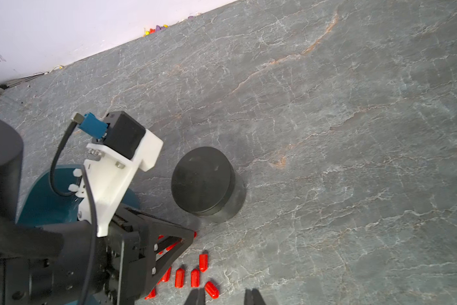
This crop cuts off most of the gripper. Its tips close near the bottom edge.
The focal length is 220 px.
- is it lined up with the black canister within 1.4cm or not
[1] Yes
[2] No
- [2]
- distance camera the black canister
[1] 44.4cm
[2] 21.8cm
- [2]
